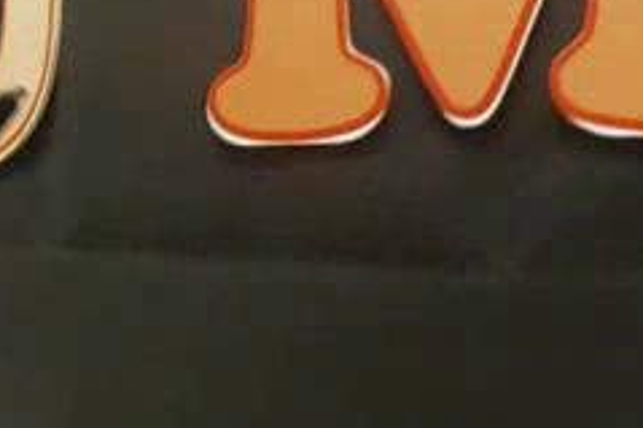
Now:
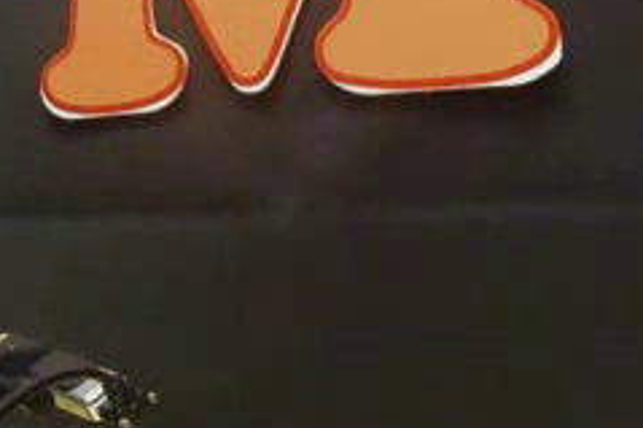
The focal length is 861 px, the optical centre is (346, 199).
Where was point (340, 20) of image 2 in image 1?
[581, 44]
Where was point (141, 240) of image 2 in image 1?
[322, 292]
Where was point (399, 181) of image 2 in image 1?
out of view
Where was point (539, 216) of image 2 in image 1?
out of view
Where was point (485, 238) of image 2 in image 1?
out of view
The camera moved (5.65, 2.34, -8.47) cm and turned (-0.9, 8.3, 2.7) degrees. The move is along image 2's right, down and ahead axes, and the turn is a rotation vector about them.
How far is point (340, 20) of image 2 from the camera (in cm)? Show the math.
In image 1: (581, 44)
Lens distortion: too large to triangulate
Depth: about 51.5 cm
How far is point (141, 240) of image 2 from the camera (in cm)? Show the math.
In image 1: (322, 292)
Lens distortion: too large to triangulate
Depth: about 57.4 cm
